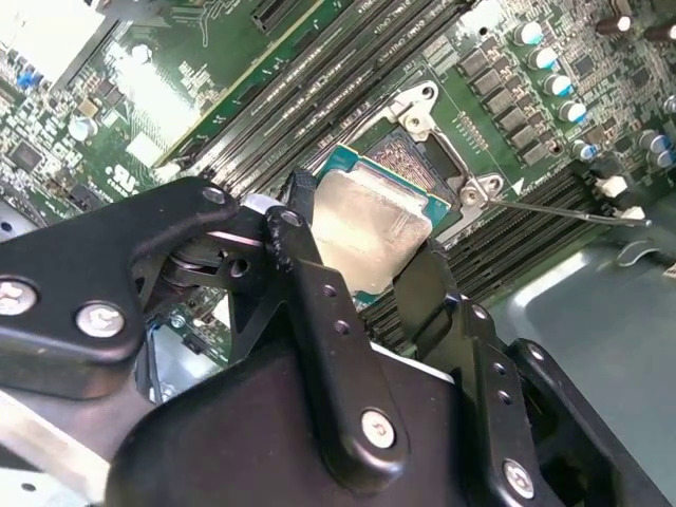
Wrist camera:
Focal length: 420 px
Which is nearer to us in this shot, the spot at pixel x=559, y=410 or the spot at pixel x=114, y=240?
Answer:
The spot at pixel x=114, y=240, it seems.
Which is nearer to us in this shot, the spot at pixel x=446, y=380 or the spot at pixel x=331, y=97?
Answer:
The spot at pixel x=446, y=380, it seems.
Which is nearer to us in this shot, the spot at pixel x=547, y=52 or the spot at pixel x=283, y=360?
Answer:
The spot at pixel x=283, y=360, it seems.
